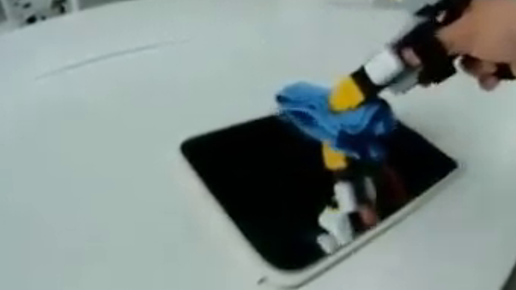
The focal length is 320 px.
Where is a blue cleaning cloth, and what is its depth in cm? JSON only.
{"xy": [357, 131], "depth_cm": 28.9}
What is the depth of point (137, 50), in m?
0.481
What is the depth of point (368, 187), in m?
0.255
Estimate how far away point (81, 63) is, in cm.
44.1
